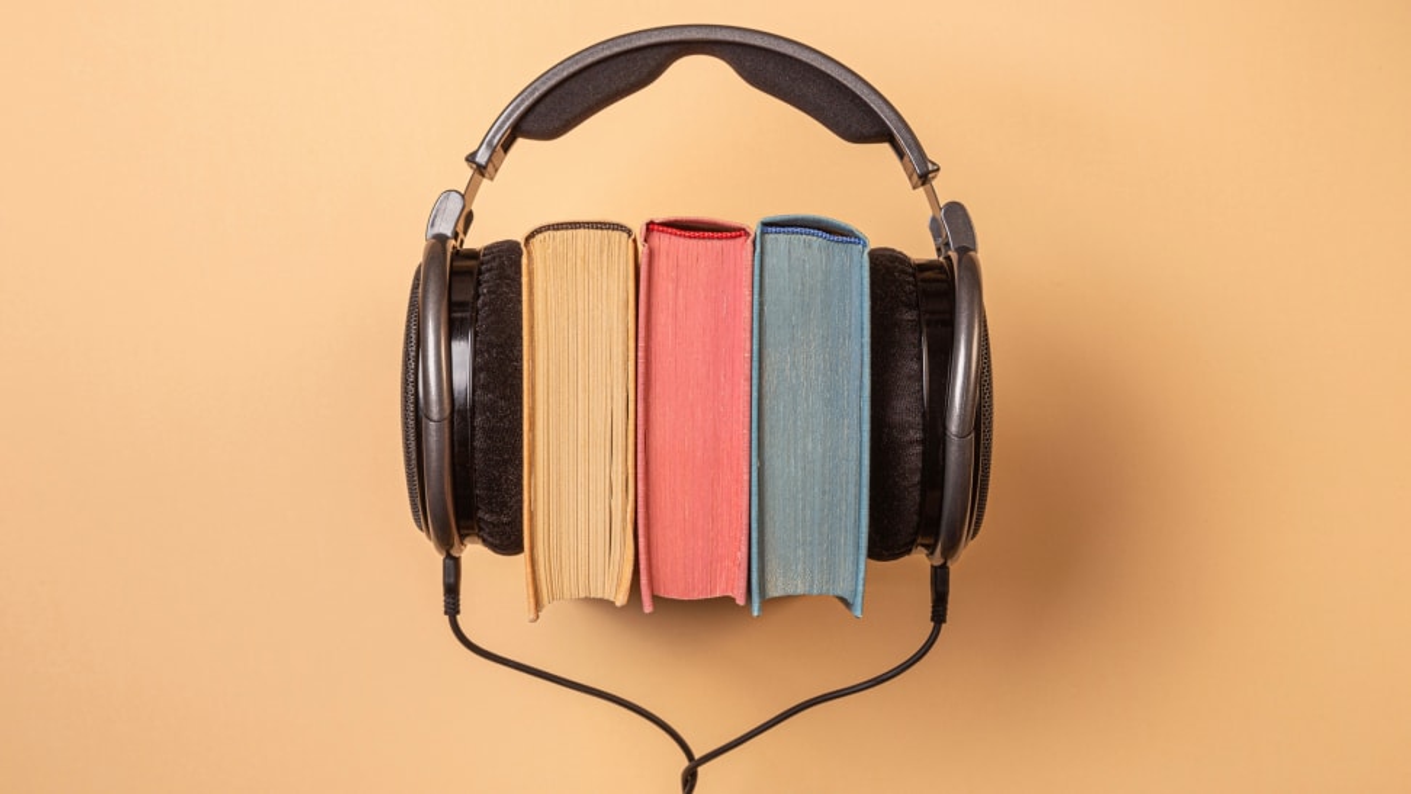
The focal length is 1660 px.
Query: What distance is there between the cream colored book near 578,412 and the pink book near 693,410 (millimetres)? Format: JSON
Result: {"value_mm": 38}
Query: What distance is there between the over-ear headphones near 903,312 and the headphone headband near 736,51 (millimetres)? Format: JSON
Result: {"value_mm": 109}
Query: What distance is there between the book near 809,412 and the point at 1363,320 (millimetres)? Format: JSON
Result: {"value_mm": 300}
